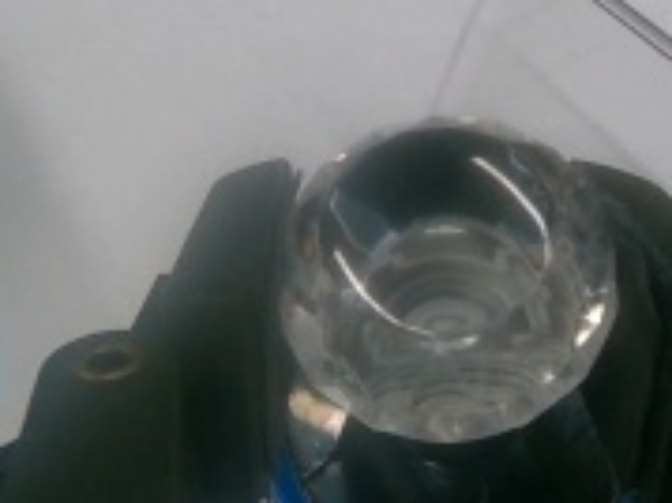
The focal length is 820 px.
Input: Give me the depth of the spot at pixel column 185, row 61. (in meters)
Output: approximately 0.310 m
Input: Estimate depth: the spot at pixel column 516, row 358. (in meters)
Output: approximately 0.069 m
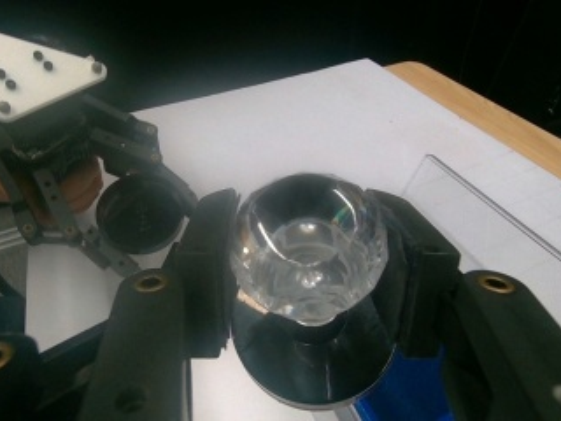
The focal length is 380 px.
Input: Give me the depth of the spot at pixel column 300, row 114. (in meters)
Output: approximately 0.480 m
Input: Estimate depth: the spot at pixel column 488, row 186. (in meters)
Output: approximately 0.384 m
